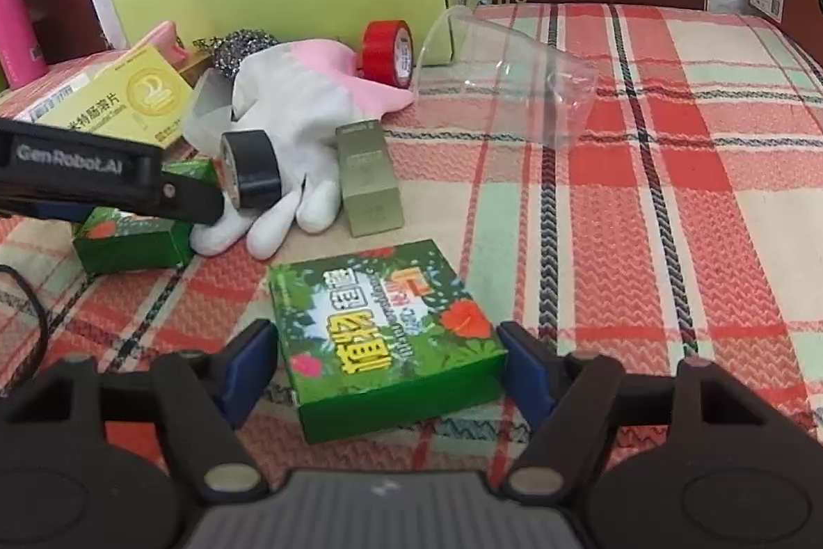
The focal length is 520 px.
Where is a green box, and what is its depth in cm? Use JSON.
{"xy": [383, 338], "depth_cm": 12.8}
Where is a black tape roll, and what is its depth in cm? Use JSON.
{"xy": [252, 178], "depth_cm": 22.0}
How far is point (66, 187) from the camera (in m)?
0.137
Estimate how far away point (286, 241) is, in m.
0.225
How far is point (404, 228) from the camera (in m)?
0.223
